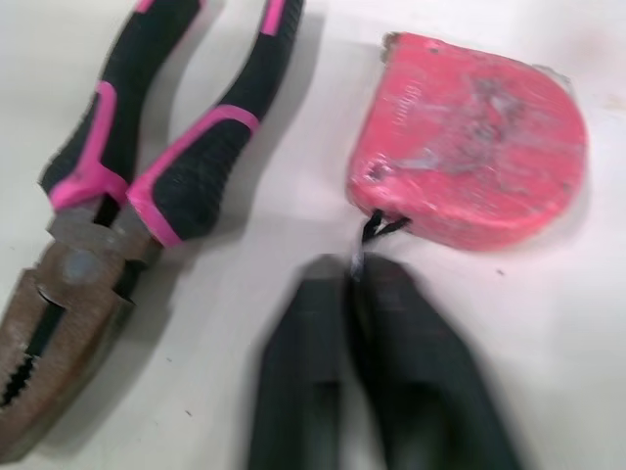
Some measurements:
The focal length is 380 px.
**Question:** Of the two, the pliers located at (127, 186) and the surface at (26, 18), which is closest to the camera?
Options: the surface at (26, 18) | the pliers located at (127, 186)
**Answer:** the pliers located at (127, 186)

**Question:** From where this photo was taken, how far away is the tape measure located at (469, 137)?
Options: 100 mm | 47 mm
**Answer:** 100 mm

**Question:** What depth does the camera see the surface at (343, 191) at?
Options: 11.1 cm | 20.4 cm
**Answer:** 11.1 cm

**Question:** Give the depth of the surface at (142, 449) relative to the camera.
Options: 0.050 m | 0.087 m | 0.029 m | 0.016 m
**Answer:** 0.087 m

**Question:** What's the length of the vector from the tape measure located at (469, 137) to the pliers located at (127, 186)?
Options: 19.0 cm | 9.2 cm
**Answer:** 9.2 cm

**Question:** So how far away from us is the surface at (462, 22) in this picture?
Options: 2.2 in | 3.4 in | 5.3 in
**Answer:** 5.3 in

